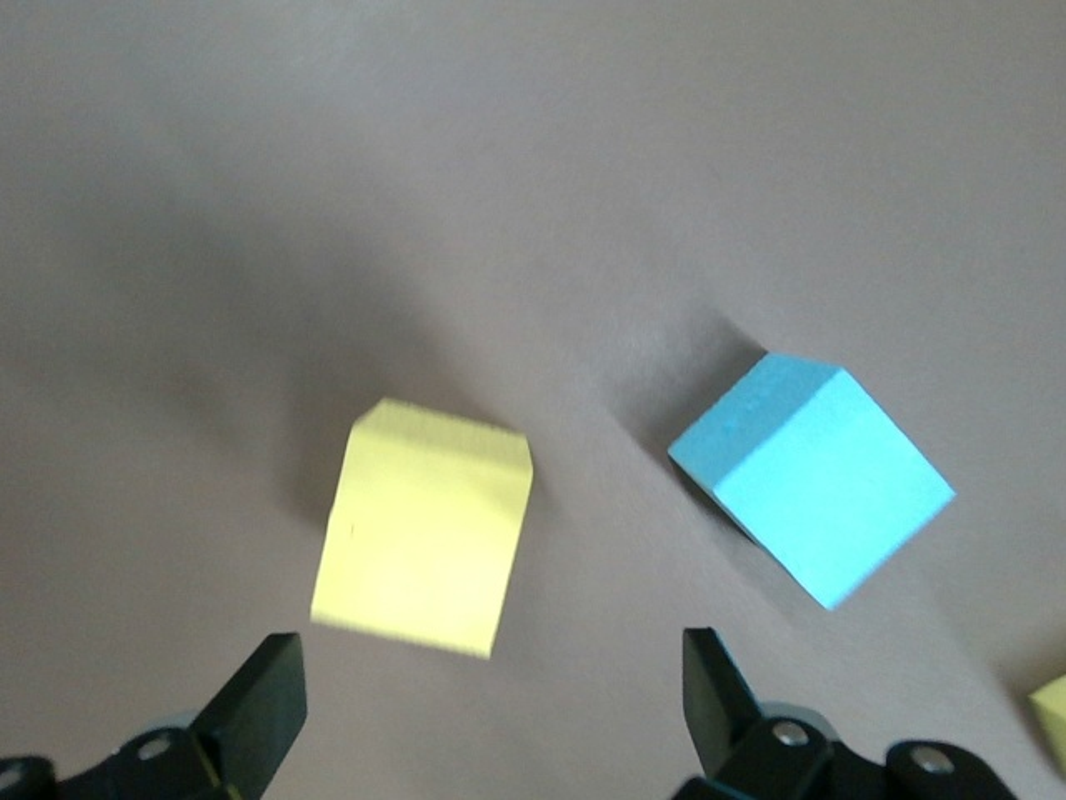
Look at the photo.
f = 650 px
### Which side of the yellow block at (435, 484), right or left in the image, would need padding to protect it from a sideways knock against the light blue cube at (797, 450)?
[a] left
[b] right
b

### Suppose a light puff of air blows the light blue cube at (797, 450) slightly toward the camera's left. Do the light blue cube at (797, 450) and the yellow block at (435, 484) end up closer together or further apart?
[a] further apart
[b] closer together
b

